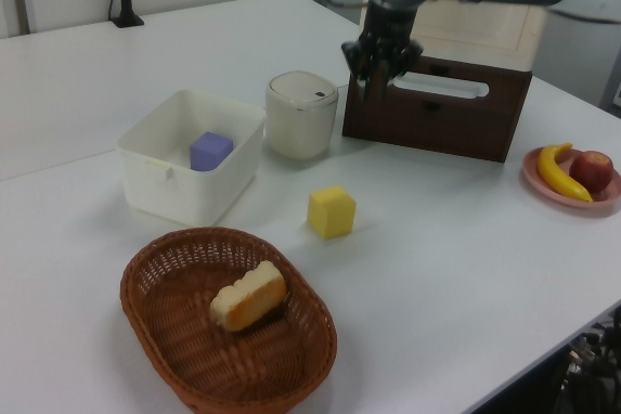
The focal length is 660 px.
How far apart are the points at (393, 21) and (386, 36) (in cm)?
2.7
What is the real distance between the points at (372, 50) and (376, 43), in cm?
1.2
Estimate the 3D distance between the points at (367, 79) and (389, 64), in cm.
4.1
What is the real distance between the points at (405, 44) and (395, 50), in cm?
2.3
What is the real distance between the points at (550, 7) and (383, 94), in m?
0.418
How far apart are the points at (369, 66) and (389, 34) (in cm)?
7.4
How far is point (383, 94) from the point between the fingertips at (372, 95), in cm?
1.8
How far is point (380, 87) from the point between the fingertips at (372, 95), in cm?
2.0
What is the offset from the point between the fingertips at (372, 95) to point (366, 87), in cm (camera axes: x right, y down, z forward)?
-1.2, -1.1, -3.0
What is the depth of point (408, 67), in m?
1.053
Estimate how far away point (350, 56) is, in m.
1.004
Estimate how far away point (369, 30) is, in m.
0.985
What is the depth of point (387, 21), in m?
0.957
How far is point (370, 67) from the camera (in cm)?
102.4
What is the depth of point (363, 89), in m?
1.063
